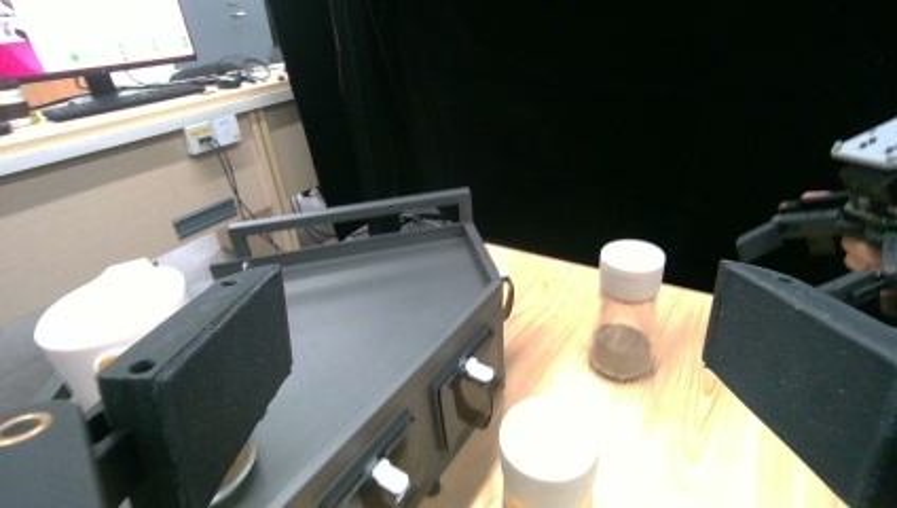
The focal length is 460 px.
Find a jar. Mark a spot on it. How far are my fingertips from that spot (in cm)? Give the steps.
Where the fingertips would meet: pixel (487, 285), depth ≈ 11.4 cm
Jar: pixel (633, 259), depth ≈ 39.3 cm
Forward = object depth - fingertip depth = 39.3 - 11.4 = 27.9 cm
Right of the fingertips ≈ 14.8 cm
Down from the fingertips ≈ -0.4 cm
Straight-line distance = sqrt(forward^2 + right^2 + down^2) = sqrt(27.9^2 + 14.8^2 + (-0.4)^2) = 31.6 cm
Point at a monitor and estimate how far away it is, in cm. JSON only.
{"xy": [85, 37], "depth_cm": 140.4}
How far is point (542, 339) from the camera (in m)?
0.529
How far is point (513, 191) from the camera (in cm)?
139.6
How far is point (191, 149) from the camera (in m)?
1.414
